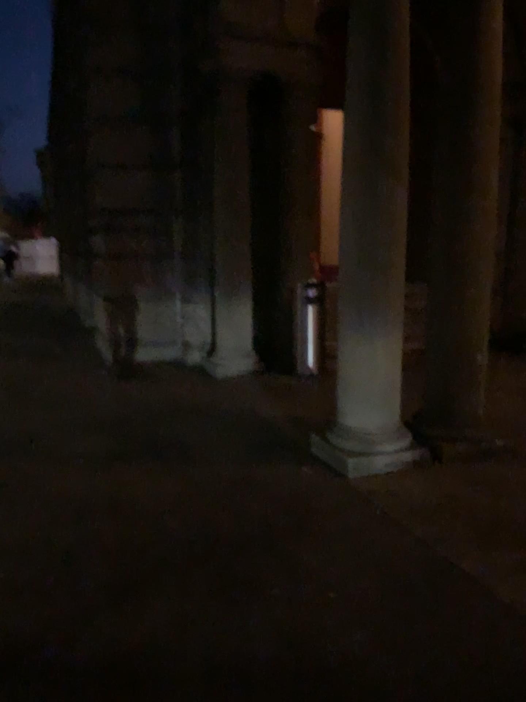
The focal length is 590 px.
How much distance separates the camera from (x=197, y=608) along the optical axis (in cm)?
234

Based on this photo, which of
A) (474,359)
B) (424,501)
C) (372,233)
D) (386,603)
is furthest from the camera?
(474,359)

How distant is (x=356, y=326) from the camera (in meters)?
3.69

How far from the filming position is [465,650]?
2066 millimetres

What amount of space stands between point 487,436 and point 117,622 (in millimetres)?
2739

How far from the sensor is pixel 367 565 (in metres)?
2.62

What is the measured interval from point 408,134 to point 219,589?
9.18 ft

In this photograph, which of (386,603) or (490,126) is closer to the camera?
(386,603)

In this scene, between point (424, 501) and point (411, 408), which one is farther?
point (411, 408)

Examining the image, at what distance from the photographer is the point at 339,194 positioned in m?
3.59

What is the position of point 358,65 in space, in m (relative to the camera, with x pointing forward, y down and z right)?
(3.44, -1.62, 0.57)

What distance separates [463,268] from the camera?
386 cm

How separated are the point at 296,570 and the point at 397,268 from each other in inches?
74.6

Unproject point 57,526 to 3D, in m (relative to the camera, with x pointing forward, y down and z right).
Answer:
(3.02, 0.94, -1.05)

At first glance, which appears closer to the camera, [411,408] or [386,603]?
[386,603]

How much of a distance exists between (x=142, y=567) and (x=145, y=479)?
3.30ft

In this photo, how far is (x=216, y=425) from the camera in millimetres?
4656

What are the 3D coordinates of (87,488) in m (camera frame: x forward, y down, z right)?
(3.49, 0.86, -1.03)

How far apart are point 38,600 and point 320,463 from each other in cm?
195

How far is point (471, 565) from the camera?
8.49 feet

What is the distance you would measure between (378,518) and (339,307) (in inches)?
52.1

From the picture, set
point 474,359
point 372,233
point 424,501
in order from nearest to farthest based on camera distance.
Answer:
1. point 424,501
2. point 372,233
3. point 474,359

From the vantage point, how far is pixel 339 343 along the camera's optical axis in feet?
12.3
